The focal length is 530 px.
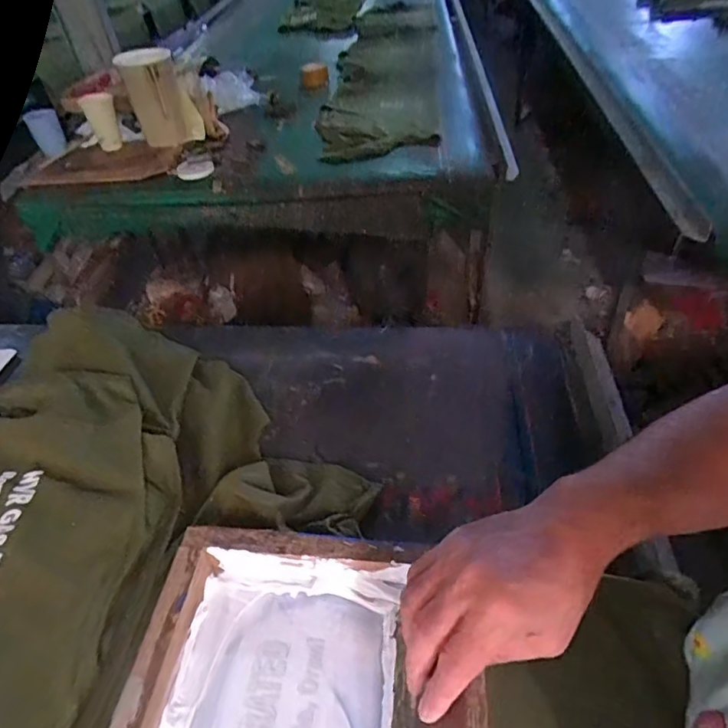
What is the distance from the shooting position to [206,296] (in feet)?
7.049

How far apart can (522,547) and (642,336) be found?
1.807 meters

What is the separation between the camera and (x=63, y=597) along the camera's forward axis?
0.486 meters

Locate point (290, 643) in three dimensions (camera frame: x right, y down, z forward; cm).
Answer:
(-6.4, 24.6, 46.4)

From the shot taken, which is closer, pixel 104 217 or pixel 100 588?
pixel 100 588

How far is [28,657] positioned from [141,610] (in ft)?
0.301

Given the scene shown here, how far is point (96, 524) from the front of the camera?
0.536 metres

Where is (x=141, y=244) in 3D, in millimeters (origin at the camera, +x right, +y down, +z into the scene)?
(-613, -328, 1450)

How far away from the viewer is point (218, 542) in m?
0.495

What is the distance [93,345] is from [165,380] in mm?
128

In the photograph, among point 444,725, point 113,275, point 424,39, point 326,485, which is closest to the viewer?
point 444,725

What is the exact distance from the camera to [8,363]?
804 mm

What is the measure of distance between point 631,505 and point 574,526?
45mm

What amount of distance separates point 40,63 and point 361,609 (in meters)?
2.176

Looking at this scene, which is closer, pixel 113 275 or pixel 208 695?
pixel 208 695

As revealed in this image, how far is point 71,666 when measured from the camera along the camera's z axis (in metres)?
0.448

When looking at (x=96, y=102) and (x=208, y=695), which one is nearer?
(x=208, y=695)

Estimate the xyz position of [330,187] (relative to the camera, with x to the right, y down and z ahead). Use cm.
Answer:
(-8.2, -43.6, 130.1)

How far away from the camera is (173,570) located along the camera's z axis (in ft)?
1.572

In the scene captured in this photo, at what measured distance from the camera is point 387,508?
22.92 inches

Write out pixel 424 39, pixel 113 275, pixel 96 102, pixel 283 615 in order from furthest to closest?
pixel 424 39 → pixel 113 275 → pixel 96 102 → pixel 283 615

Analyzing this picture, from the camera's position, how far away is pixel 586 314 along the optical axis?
7.606 feet

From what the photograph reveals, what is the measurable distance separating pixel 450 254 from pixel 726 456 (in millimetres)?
1169
